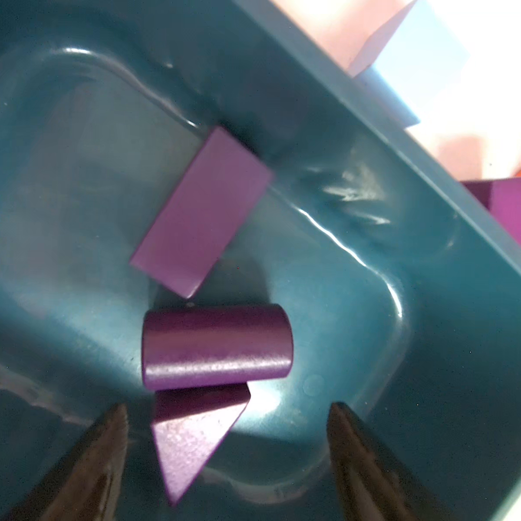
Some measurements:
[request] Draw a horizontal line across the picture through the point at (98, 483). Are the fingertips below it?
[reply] No
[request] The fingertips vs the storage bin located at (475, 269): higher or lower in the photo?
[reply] Lower
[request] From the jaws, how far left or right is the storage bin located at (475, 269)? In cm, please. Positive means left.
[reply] -8
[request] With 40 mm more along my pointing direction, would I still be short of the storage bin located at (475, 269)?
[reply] No
